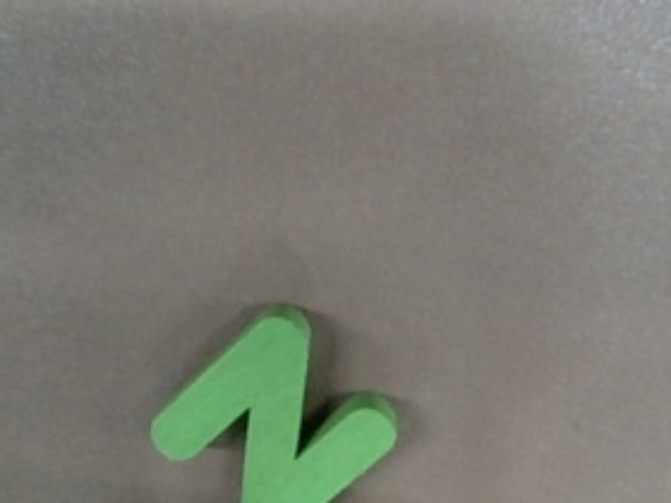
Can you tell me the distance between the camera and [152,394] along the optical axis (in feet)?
0.518

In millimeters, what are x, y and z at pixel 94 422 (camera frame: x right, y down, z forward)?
(-41, 30, 160)

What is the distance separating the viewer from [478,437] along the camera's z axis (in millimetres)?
152

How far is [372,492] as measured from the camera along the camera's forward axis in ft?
0.514

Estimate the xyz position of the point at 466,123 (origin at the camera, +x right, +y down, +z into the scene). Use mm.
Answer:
(20, -20, 143)

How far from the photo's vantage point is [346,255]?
14.9 cm

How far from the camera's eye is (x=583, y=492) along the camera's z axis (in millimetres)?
152

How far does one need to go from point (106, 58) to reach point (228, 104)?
0.020 m

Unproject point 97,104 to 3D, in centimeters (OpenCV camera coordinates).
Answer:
(-3.7, -2.3, 14.9)

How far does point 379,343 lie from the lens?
151 mm

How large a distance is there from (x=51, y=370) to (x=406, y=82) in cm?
7.7

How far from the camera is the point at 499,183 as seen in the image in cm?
14.4

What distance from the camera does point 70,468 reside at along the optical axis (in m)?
0.162

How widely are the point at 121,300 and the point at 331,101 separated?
4.8 centimetres

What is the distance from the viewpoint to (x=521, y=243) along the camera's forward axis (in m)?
0.145

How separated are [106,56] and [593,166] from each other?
0.253 ft

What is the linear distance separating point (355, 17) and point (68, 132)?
1.94 inches

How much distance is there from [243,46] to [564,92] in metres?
0.049
